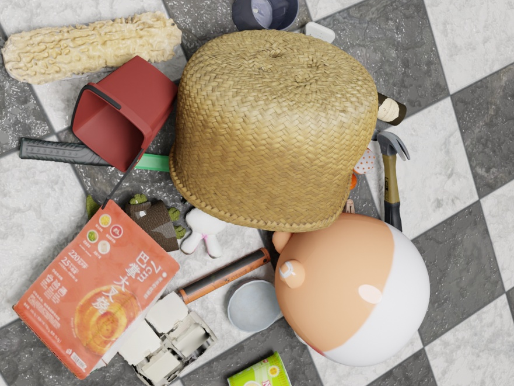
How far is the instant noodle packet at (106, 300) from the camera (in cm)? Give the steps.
Endpoints: (146, 232), (45, 345)
Physical span: about 23.1 cm
Apparent span = sqrt((146 - 45)^2 + (345 - 232)^2) = 152 px
Focal length: about 540 px
Depth = focal length * physical span / apparent span = 540 * 23.1 / 152 = 82.1 cm
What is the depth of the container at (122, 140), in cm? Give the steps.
Endpoints: (173, 101), (103, 202)
Physical span: about 18.3 cm
Apparent span = sqrt((173 - 103)^2 + (202 - 101)^2) = 123 px
Depth = focal length * physical span / apparent span = 540 * 18.3 / 123 = 80.3 cm
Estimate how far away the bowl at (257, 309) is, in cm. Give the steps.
Endpoints: (226, 312), (281, 312)
Physical span: about 10.3 cm
Apparent span = 281 - 226 = 55 px
Depth = focal length * physical span / apparent span = 540 * 10.3 / 55 = 101.1 cm
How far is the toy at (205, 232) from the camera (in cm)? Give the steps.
Endpoints: (196, 207), (188, 254)
Physical span: about 8.4 cm
Apparent span = sqrt((196 - 188)^2 + (254 - 207)^2) = 48 px
Depth = focal length * physical span / apparent span = 540 * 8.4 / 48 = 94.5 cm
